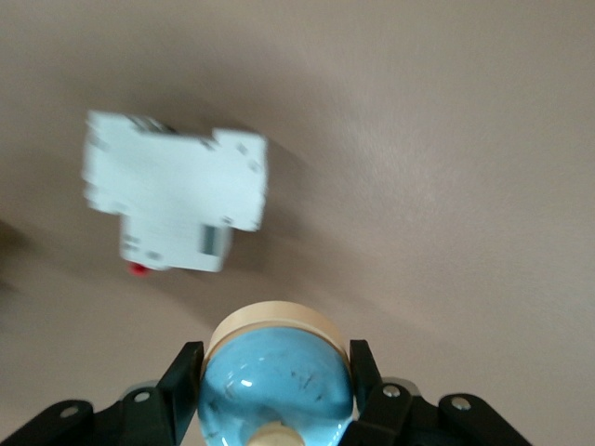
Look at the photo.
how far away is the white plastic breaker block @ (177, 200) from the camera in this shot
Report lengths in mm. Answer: 163 mm.
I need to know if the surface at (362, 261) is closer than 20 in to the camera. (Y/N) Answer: Y.
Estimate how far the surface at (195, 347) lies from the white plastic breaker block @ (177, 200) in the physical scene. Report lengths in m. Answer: 0.065 m.
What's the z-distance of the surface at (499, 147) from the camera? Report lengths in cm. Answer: 19.7 cm.
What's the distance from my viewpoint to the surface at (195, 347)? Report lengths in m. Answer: 0.148 m.
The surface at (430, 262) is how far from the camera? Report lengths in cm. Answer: 21.3 cm.
